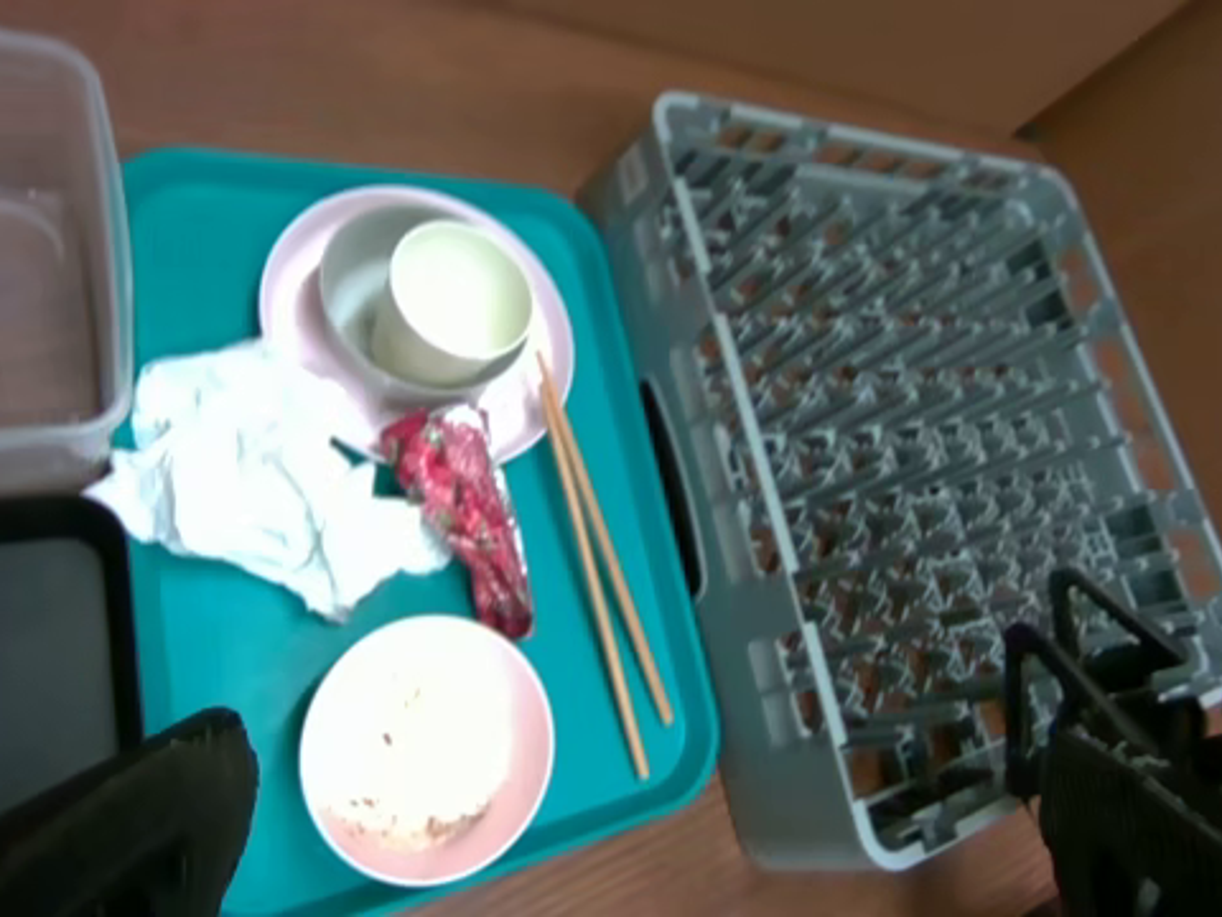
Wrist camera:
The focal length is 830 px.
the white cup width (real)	11.4cm
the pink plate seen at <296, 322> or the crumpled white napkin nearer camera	the crumpled white napkin
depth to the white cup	41.7cm
